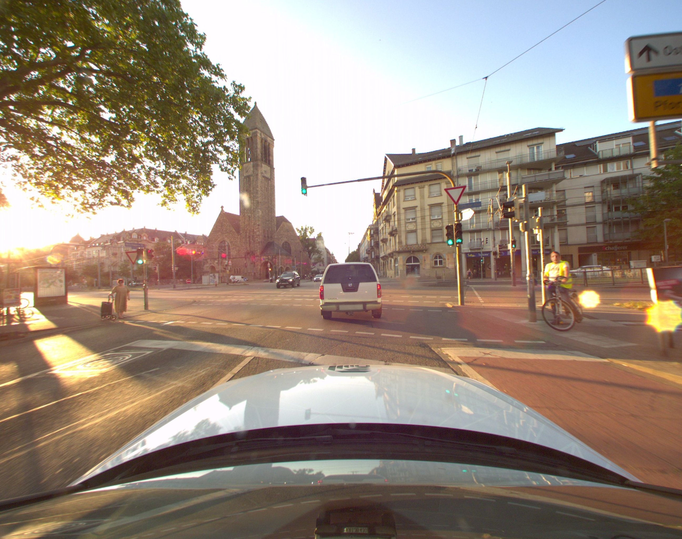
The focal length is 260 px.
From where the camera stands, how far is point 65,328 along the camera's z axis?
8853 mm

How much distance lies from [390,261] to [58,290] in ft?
143

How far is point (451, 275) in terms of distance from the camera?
38345mm

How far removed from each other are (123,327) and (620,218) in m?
49.8

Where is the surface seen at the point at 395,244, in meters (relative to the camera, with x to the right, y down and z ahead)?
(8.73, -4.21, 45.30)

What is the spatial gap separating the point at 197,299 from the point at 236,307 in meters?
8.92

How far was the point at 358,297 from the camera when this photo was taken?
23.0 feet

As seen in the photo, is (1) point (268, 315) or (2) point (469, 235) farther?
(2) point (469, 235)

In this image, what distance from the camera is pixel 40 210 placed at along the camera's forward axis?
15.6 metres

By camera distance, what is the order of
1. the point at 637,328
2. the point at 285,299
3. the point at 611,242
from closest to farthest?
the point at 637,328, the point at 285,299, the point at 611,242

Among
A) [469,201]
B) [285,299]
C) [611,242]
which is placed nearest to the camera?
[469,201]

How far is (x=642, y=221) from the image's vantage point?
108 ft

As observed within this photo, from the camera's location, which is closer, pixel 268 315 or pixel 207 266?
pixel 268 315

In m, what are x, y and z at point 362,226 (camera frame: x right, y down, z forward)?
(1.97, -4.87, 30.06)

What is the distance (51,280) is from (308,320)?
19356 mm

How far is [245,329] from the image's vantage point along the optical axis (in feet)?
22.6

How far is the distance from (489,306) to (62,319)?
17012mm

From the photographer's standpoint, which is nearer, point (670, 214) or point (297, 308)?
point (297, 308)

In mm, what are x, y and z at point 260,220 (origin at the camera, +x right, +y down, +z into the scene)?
(-23023, -12478, 68479)

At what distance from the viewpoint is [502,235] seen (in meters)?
35.9

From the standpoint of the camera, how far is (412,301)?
1165 centimetres

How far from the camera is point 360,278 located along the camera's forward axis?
23.2ft

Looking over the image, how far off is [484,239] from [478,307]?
28291 mm
